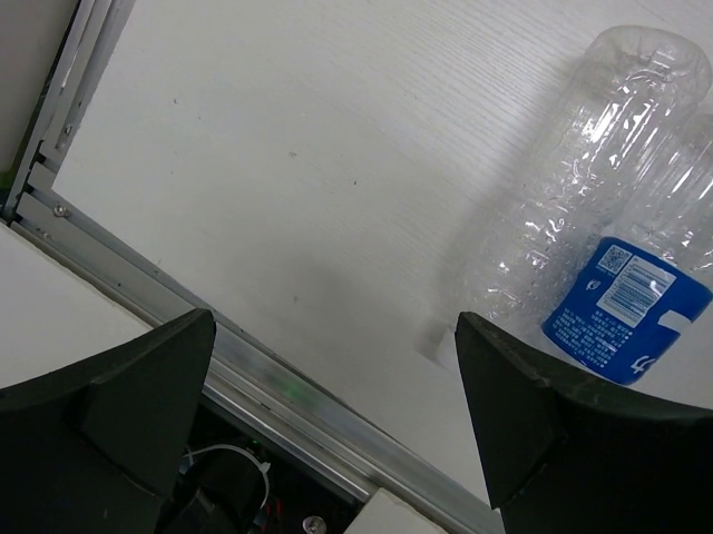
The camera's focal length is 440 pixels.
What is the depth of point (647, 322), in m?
0.226
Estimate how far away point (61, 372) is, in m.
0.091
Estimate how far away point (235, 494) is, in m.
0.303
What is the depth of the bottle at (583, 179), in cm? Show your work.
Physical span ≈ 6.7 cm
Endpoints: (533, 147), (623, 205)
Apparent span = √((623 − 533)² + (205 − 147)²) = 107 px
Distance = focal length × physical span ÷ apparent span = 440 × 6.7 ÷ 107 = 27.6 cm
